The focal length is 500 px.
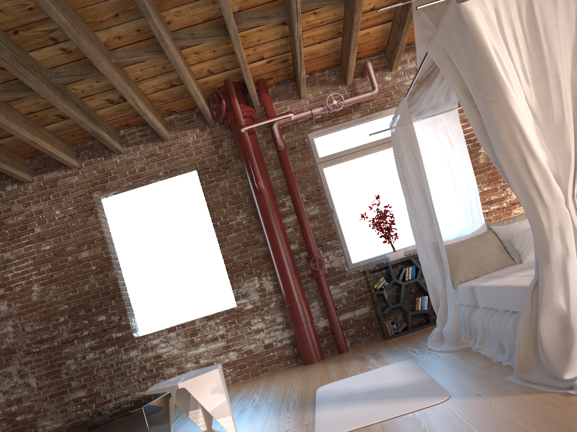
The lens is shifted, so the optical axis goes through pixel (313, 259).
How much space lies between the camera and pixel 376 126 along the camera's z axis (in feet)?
20.4

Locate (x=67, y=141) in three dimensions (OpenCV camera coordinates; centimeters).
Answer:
(-295, -141, 597)

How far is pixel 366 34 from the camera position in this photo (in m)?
5.64

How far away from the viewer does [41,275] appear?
19.8 ft

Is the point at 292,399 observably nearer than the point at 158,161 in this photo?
Yes

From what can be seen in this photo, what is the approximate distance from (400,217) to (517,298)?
316cm

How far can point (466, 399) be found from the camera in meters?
2.78

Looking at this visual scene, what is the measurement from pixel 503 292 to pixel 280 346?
326cm

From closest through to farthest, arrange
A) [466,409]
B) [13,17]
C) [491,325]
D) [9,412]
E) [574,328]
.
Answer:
[574,328] → [466,409] → [491,325] → [13,17] → [9,412]

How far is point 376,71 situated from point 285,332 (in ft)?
11.2

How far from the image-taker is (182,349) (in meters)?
5.98

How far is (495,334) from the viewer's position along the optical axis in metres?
3.43

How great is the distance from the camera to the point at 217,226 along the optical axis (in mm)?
6057

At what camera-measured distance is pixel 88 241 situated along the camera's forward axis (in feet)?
19.8

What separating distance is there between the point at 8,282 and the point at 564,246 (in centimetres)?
608

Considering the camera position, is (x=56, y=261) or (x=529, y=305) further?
(x=56, y=261)

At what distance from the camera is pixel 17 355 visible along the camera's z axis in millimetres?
5976

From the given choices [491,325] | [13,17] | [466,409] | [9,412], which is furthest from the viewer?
[9,412]

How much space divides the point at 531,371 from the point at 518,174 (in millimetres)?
1073

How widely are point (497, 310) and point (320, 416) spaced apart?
145 centimetres

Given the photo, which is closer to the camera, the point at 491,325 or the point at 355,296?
the point at 491,325

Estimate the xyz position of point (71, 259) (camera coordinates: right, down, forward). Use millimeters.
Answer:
(-2939, 1, 6037)

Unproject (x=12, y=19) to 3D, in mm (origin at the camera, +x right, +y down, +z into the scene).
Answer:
(-2310, -1837, 3806)
